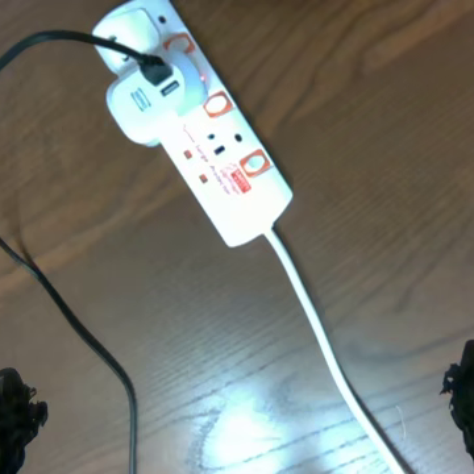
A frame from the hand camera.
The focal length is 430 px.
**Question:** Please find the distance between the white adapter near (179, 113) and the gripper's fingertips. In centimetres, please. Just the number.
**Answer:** 24.1

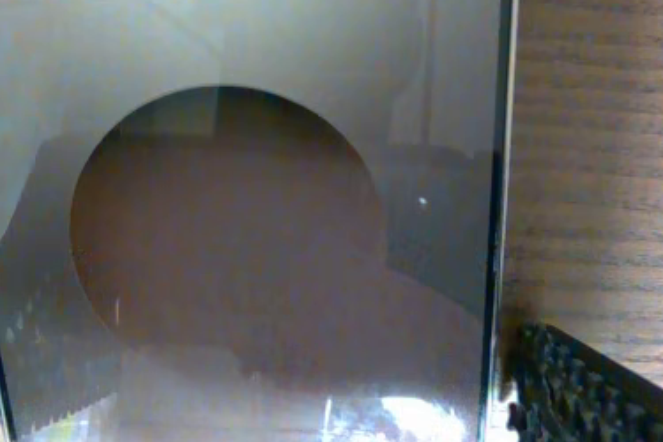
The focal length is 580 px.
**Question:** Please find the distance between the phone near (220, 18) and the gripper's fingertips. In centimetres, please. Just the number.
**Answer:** 5.5

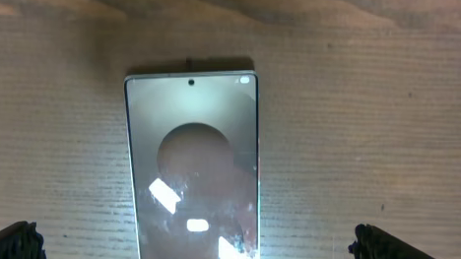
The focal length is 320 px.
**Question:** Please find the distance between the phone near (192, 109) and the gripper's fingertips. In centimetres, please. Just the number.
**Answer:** 10.2

